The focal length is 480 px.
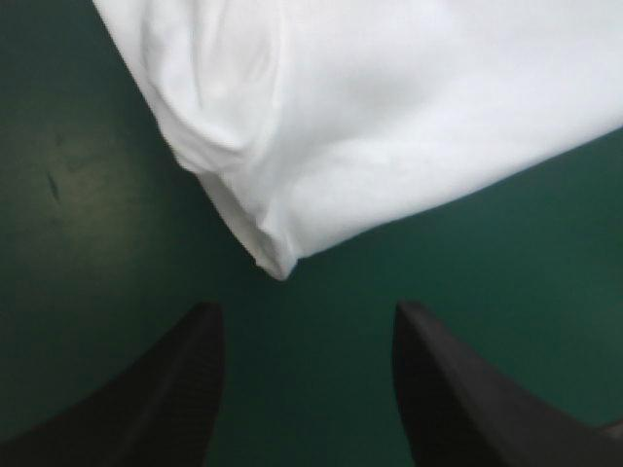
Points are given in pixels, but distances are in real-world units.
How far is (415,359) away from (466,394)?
0.076 ft

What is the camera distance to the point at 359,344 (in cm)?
18.1

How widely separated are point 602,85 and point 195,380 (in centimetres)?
15.6

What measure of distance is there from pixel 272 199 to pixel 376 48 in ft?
0.18

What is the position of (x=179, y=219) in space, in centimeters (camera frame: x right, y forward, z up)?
(-4.4, 16.4, -0.3)

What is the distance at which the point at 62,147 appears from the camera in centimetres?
15.5

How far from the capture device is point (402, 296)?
17.7cm

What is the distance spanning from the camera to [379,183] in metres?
0.16

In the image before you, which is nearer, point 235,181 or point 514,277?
point 235,181

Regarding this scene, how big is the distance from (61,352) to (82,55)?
0.10 m

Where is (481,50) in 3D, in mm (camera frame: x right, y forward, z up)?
(55, 154, 51)

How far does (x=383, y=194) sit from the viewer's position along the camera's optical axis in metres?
0.16

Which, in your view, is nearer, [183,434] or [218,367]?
[183,434]

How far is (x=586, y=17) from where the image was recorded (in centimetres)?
15.4

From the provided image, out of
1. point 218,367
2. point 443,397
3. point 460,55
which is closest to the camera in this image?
point 443,397

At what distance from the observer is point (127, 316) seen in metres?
0.17

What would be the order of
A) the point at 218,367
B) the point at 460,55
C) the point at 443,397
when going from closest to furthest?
1. the point at 443,397
2. the point at 218,367
3. the point at 460,55

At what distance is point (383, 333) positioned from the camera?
0.18 metres

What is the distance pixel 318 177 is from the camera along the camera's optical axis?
0.521 ft

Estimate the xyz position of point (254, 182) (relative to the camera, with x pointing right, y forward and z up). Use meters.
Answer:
(-0.014, 0.131, 0.007)

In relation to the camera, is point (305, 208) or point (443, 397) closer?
point (443, 397)

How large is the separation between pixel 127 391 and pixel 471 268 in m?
0.13

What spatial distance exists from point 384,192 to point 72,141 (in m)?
0.10
